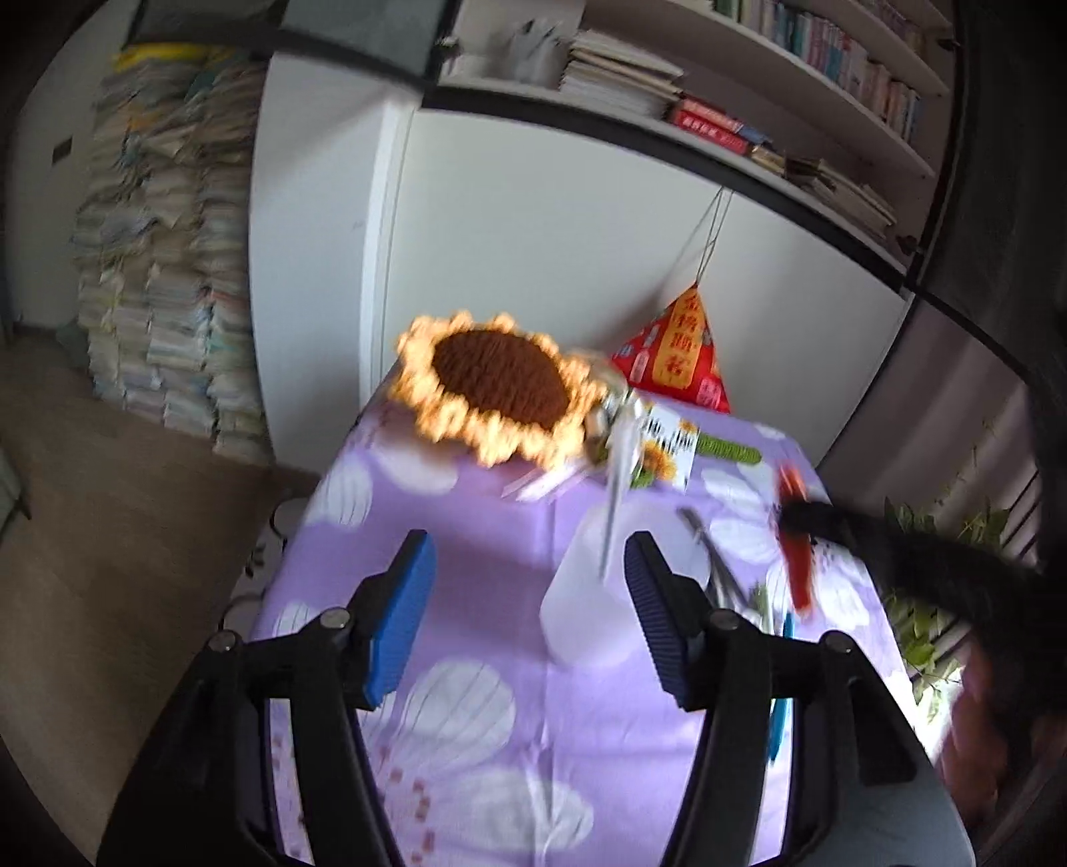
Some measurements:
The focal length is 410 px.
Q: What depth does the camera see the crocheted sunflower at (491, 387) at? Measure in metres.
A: 0.342
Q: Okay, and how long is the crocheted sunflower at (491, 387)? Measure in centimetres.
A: 19.7
